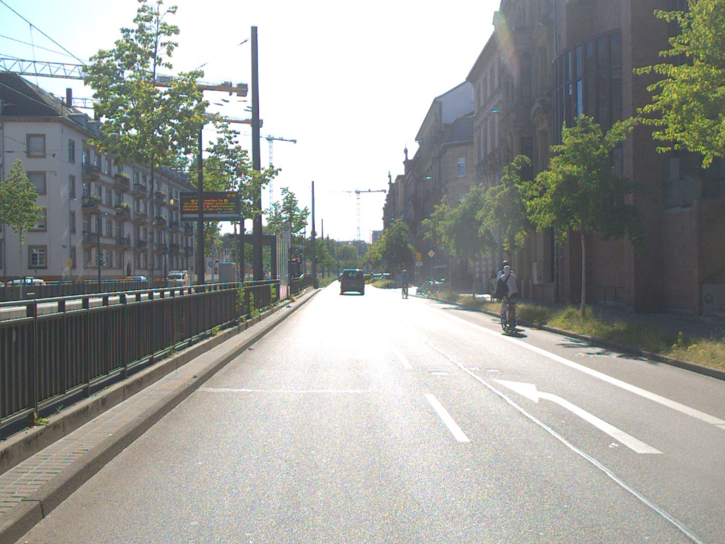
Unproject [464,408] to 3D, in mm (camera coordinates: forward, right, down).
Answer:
(9529, 1196, 1523)

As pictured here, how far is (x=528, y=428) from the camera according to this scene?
8302 millimetres

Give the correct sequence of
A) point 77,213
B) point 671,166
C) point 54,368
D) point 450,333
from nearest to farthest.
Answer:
point 54,368, point 450,333, point 671,166, point 77,213

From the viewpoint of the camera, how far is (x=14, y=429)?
630cm

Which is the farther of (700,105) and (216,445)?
(700,105)

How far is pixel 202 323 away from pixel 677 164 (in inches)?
760

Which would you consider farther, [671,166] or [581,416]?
[671,166]

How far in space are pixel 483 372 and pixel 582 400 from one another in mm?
2829

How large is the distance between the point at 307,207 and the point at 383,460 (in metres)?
39.3

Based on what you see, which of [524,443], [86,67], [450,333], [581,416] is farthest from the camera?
[450,333]

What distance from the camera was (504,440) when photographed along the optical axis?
7728mm

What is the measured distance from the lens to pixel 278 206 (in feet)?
150

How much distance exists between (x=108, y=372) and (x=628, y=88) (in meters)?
24.7

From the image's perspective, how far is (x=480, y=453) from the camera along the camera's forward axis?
714cm

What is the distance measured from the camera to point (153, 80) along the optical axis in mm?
13367

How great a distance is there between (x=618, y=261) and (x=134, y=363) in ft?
88.9

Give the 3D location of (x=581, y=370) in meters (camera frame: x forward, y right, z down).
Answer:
(13.68, 3.68, 1.57)

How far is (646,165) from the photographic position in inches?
1118

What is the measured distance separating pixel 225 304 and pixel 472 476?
38.5 ft

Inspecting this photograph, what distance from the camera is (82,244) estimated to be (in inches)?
3073

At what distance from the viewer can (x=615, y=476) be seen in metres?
6.47

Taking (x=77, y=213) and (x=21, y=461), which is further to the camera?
(x=77, y=213)

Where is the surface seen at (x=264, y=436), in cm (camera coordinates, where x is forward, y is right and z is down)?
(771, -93, 149)
